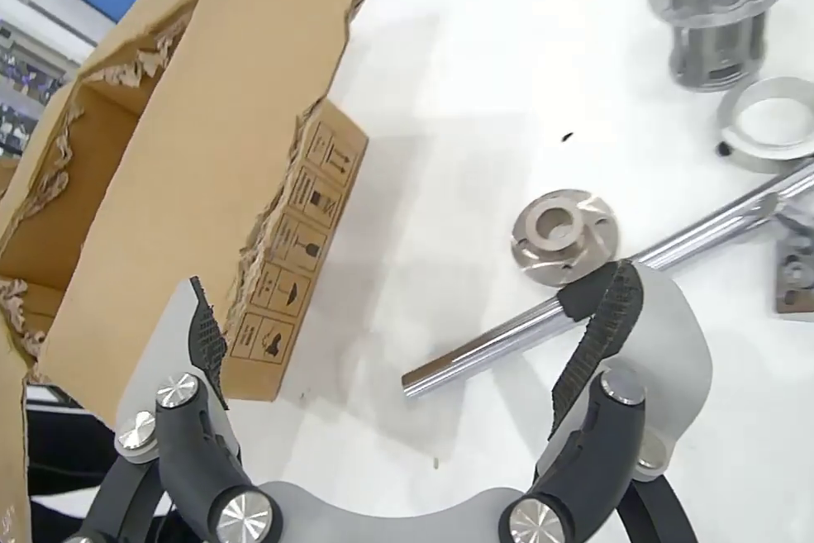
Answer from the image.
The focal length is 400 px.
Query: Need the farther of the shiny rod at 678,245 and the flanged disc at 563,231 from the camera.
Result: The flanged disc
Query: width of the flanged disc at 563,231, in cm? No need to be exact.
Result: 6 cm
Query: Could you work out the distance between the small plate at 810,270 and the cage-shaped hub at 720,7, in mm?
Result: 119 mm
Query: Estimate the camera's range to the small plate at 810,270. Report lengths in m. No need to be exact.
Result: 0.15 m
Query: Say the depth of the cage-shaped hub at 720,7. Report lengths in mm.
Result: 158 mm
